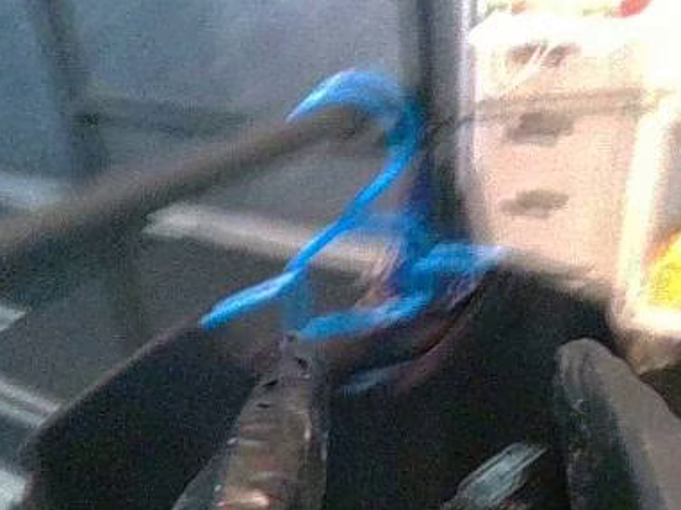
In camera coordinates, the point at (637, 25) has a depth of 1179 millimetres.
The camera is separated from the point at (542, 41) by 1201 millimetres.
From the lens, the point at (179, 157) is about 342 millimetres away.
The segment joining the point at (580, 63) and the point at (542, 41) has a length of 72 millimetres.
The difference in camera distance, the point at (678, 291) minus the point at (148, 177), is 993 millimetres.
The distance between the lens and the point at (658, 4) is 1233 millimetres.
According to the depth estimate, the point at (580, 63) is 1181 millimetres from the camera.
